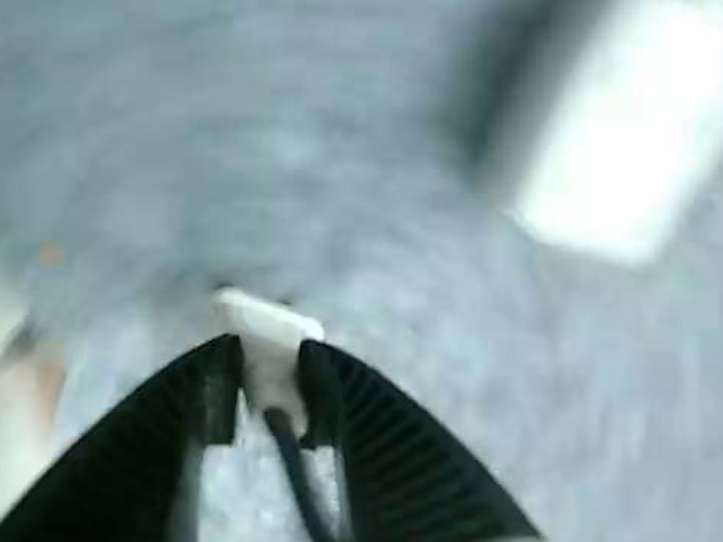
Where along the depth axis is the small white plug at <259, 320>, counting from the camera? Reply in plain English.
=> Along the camera's viewing axis, the small white plug at <259, 320> is 13.2cm out.
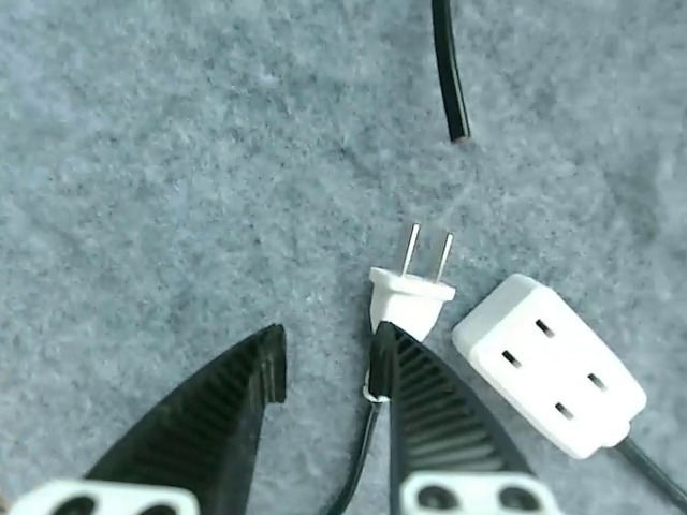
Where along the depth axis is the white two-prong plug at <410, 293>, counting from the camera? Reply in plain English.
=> Along the camera's viewing axis, the white two-prong plug at <410, 293> is 14.7cm out.
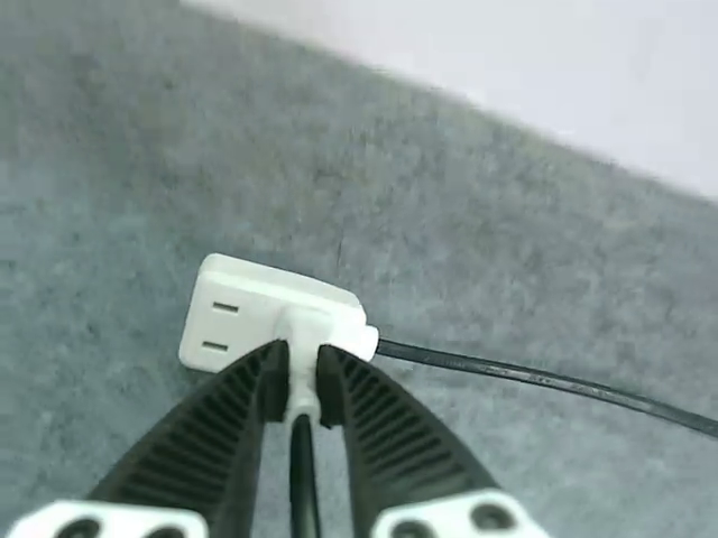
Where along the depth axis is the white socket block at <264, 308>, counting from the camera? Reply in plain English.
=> Along the camera's viewing axis, the white socket block at <264, 308> is 15.8cm out.
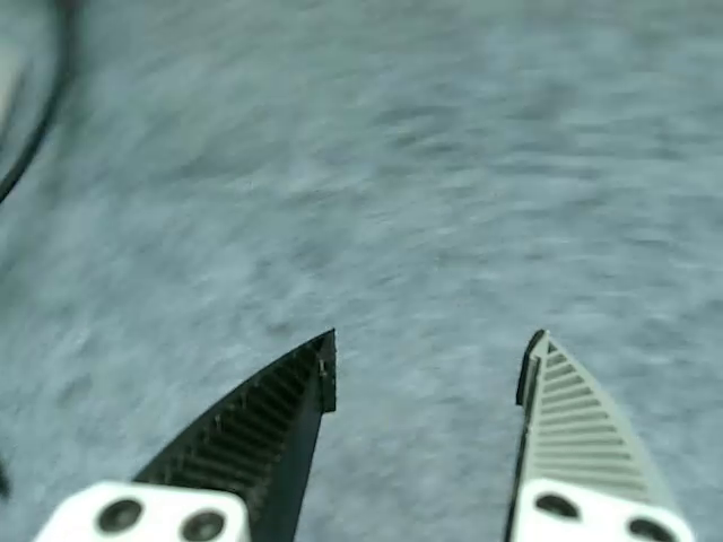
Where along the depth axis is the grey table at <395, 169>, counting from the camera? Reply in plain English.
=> Along the camera's viewing axis, the grey table at <395, 169> is 13.8cm out.
